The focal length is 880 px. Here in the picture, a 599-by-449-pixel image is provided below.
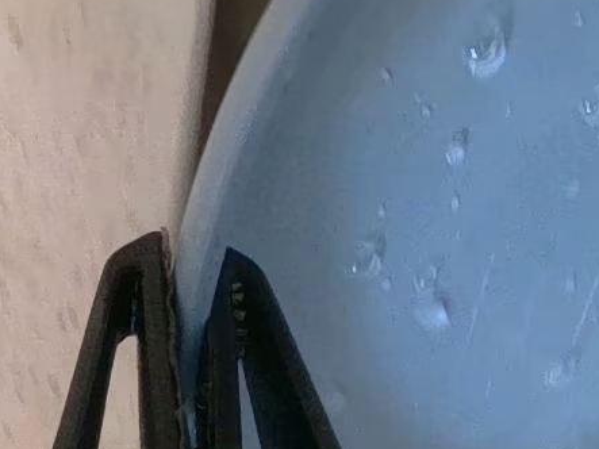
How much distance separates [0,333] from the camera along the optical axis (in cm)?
20.7

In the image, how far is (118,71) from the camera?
229mm

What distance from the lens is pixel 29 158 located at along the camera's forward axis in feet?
0.721

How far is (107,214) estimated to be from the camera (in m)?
0.218

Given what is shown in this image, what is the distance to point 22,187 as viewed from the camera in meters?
0.218

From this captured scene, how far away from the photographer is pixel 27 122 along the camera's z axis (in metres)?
0.223

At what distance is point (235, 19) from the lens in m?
0.241

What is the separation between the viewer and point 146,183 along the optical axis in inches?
8.69
